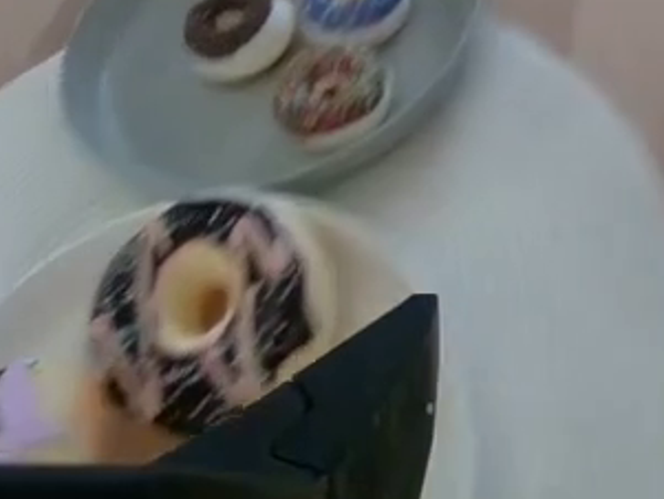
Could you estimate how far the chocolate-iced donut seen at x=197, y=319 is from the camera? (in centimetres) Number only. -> 24.8
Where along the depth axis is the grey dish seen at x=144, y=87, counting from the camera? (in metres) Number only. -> 0.350
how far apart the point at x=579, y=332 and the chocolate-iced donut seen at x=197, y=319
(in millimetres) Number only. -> 125
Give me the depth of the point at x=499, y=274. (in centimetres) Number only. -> 24.4
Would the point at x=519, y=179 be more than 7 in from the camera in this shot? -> Yes
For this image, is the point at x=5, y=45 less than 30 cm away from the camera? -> No
